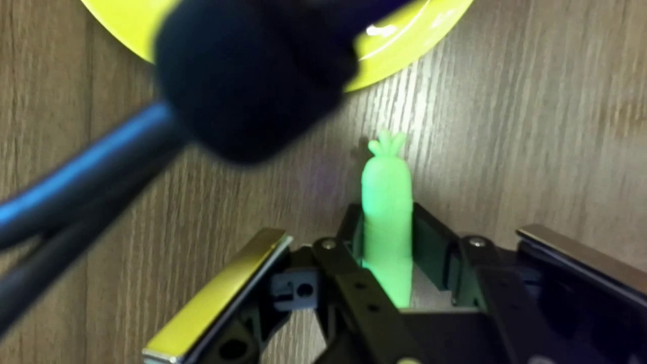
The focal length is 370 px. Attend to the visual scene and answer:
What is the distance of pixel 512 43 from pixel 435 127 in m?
0.05

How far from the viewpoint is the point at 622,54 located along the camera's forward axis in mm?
174

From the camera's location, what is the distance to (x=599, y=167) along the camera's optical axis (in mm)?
177

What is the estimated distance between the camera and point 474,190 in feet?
0.57

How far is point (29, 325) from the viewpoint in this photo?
6.45 inches

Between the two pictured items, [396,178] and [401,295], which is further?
[396,178]

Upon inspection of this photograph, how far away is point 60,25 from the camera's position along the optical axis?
0.514 ft

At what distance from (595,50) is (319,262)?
0.17 meters

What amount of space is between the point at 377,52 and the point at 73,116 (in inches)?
5.20

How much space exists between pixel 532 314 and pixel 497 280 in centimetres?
1.3

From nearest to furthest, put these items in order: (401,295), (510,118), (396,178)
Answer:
(401,295) < (396,178) < (510,118)

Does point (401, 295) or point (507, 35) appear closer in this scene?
point (401, 295)

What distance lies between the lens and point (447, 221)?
0.569 feet

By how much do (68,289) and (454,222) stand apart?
0.578ft

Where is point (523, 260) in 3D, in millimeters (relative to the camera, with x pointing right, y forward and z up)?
(64, 120, -25)

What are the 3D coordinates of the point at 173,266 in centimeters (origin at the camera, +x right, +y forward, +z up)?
(-6.8, 16.6, -3.7)

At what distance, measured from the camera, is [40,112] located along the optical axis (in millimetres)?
158

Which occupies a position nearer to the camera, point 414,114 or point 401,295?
point 401,295

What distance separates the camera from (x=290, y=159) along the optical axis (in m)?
0.17

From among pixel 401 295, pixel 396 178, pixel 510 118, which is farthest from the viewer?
pixel 510 118

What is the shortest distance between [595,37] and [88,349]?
10.71 inches

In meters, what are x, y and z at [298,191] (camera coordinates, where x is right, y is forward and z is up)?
(-0.012, 0.167, -0.004)

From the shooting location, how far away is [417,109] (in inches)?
6.65
